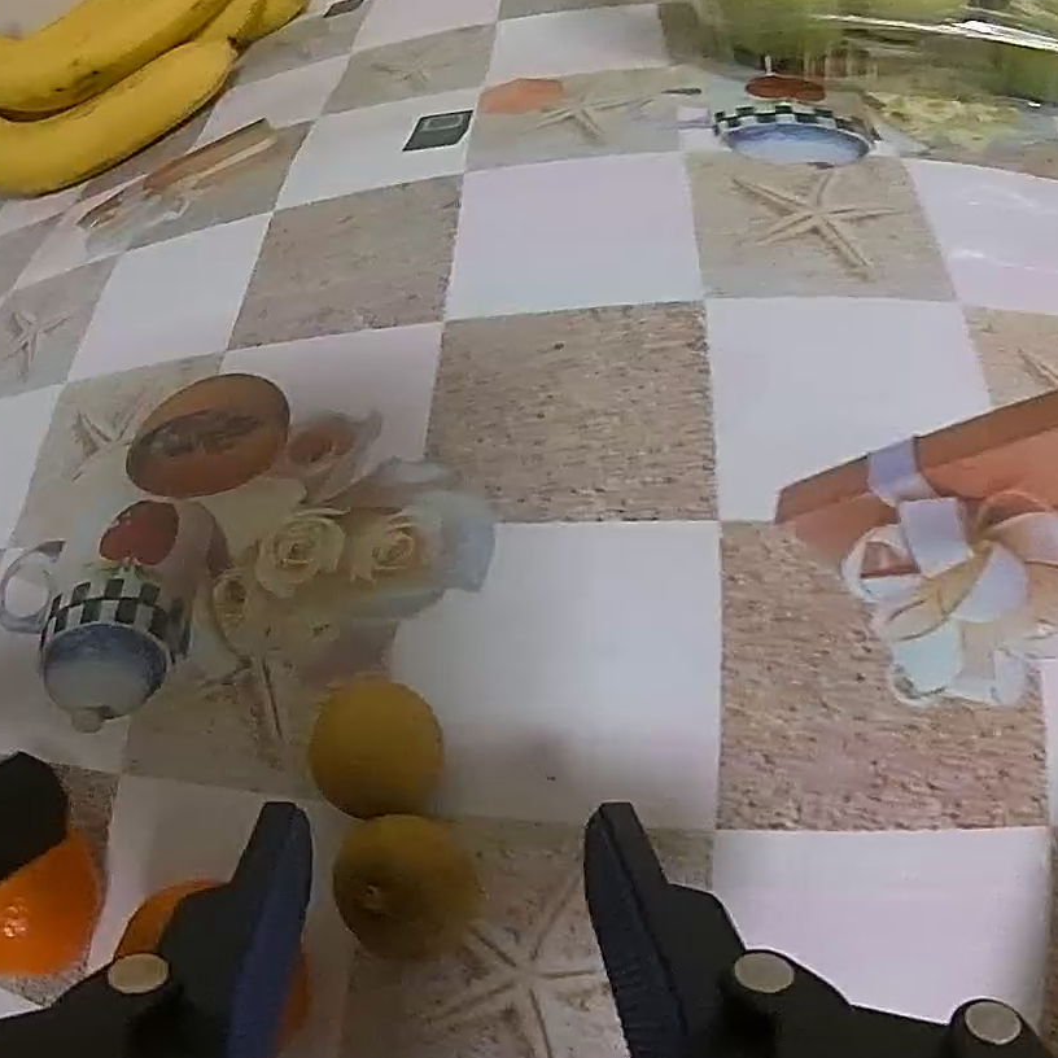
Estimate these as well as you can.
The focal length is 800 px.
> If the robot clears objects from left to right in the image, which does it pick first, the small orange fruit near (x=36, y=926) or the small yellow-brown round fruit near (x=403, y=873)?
The small orange fruit.
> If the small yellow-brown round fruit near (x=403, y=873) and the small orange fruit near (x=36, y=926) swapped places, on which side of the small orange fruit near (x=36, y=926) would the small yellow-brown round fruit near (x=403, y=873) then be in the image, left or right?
Left.
